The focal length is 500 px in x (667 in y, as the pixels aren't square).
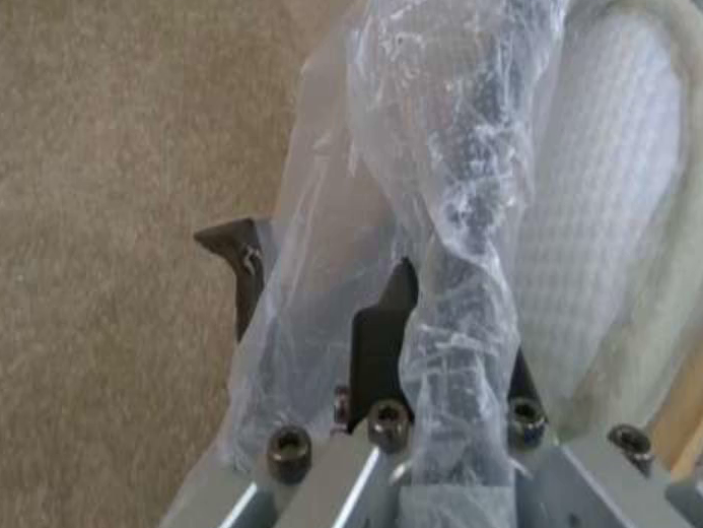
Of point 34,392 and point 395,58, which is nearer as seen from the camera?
point 395,58

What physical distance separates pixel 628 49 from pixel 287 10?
1.621ft

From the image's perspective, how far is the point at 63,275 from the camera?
14.86 inches

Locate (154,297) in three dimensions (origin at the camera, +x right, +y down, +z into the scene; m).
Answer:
(-0.152, 0.019, 0.393)

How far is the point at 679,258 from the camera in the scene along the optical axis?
13.4cm

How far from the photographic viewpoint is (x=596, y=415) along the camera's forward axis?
0.436ft

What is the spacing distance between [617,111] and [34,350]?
1.233ft

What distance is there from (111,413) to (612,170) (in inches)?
13.62

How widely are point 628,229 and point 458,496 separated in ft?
0.279

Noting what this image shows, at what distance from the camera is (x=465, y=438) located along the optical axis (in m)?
0.095

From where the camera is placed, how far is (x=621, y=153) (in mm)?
138

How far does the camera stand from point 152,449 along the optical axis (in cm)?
35.9

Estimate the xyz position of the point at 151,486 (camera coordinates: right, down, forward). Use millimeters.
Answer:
(-139, 117, 349)

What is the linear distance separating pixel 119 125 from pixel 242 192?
4.36 inches

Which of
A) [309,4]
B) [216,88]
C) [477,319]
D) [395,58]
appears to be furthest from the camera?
[309,4]

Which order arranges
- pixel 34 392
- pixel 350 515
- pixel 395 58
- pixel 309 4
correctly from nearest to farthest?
pixel 350 515 → pixel 395 58 → pixel 34 392 → pixel 309 4

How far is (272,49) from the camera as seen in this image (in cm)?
54.9

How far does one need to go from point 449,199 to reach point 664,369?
8.5 cm

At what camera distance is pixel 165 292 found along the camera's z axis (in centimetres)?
39.7

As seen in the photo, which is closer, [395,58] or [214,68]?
[395,58]

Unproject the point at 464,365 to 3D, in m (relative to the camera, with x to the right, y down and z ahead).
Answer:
(0.023, 0.016, 0.101)

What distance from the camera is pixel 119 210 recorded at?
41.0 cm

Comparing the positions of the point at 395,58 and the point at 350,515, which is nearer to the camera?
the point at 350,515
